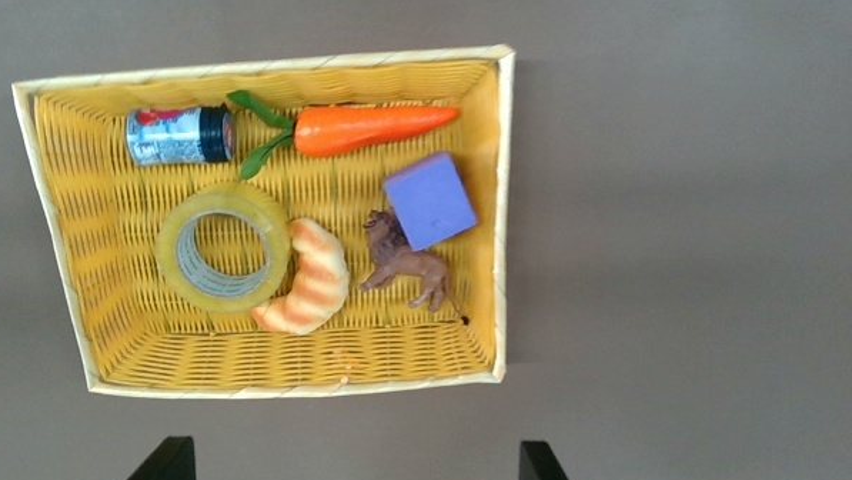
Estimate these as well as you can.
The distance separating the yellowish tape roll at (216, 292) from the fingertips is 36.9 cm.
